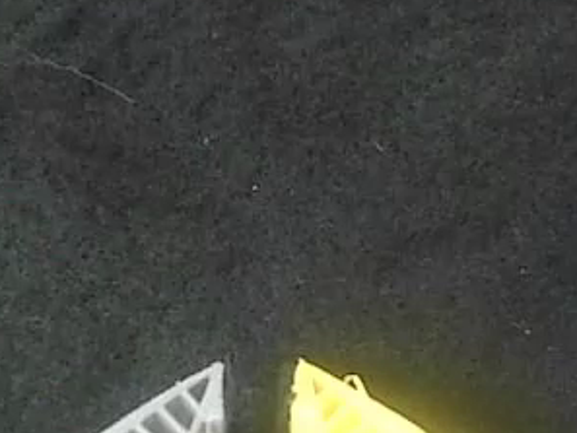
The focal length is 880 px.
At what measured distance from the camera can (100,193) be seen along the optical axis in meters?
0.158

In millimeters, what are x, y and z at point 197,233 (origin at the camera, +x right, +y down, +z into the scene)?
(-16, 3, 156)

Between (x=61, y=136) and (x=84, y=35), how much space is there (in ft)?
0.061

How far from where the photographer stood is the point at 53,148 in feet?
0.525

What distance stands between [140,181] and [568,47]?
0.078 m

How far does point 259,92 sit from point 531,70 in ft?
0.156

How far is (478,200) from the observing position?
0.152 meters

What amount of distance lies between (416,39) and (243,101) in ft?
0.106

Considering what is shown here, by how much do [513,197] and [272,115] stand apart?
0.146 ft

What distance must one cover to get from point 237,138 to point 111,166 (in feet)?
0.075

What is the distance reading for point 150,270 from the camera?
6.15 inches

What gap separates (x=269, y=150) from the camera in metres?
0.156

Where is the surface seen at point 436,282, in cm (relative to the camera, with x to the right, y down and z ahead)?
(2.5, 1.1, 15.1)

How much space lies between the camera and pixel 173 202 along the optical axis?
15.7 cm

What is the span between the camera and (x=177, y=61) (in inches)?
6.29

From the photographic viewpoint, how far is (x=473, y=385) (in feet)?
0.486

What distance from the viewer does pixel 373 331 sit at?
15.1cm

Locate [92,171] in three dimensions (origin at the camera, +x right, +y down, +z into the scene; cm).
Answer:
(-3.5, -0.8, 15.9)
